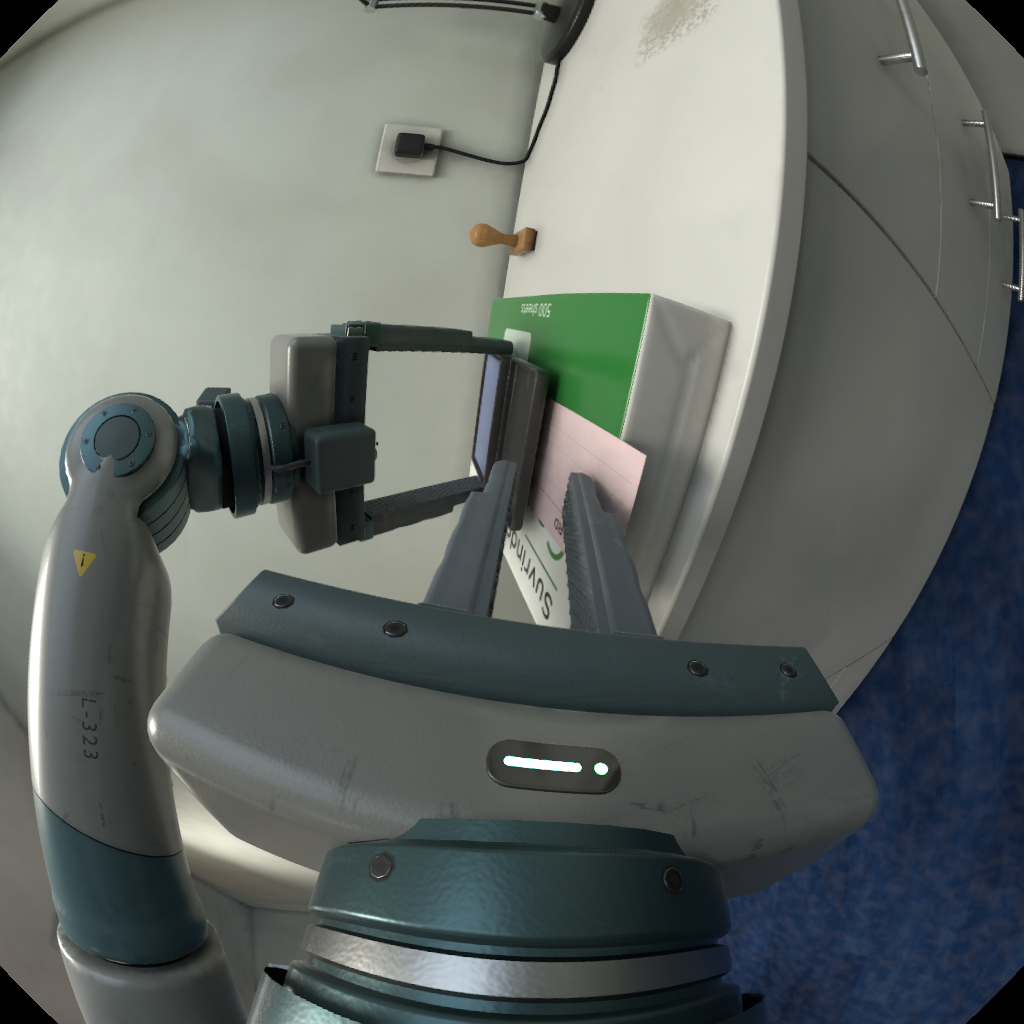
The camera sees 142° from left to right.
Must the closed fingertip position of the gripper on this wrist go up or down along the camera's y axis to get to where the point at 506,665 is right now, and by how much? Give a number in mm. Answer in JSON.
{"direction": "down", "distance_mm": 38}

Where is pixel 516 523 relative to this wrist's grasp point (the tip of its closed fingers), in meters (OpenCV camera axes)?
(-0.011, 0.019, 0.070)

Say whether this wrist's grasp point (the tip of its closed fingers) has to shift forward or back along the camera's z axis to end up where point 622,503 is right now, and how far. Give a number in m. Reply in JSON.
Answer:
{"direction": "back", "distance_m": 0.032}

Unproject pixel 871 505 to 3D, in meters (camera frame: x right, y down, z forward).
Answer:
(0.324, -0.006, 0.272)

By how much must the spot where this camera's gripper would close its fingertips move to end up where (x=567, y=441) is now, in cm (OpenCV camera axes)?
(1.7, -2.8, 2.2)

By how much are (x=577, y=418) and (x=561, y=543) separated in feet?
0.23

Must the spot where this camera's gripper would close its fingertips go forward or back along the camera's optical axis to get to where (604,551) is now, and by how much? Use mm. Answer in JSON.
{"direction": "back", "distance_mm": 77}

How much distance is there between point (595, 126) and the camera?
26.2cm

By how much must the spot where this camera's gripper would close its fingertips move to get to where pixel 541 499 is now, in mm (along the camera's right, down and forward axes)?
(5, 4, 59)

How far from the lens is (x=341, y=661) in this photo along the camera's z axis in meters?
0.06

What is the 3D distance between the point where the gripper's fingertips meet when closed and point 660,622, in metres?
0.11

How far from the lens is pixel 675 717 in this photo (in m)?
0.06

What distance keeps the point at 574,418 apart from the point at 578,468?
28 millimetres

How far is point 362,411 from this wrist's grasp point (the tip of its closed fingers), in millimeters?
112

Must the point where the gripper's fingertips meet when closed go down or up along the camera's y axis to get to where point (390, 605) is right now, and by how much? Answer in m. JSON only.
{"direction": "down", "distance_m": 0.030}

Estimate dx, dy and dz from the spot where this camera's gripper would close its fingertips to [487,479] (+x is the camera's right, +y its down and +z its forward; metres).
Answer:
(-0.034, -0.015, 0.130)

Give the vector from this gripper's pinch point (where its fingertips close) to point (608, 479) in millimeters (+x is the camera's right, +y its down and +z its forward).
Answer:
(31, -3, -21)

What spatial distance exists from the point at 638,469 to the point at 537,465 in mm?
116

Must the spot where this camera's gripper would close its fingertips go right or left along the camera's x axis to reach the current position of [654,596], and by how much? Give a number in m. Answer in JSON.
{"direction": "right", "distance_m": 0.070}

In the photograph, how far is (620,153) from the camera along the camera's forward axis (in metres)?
0.23
